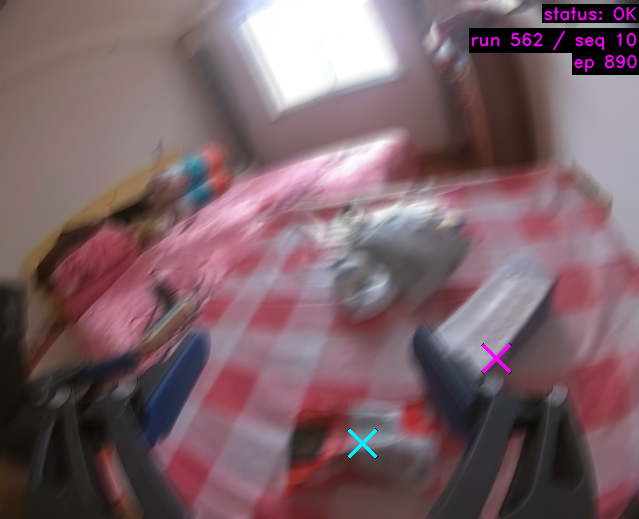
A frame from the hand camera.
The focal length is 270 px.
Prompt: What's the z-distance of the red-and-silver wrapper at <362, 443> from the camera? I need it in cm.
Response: That's 13.7cm.

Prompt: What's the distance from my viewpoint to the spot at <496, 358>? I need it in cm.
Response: Somewhere near 13.7cm.

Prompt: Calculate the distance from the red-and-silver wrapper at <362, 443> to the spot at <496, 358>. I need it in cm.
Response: Best guess: 10.2cm.

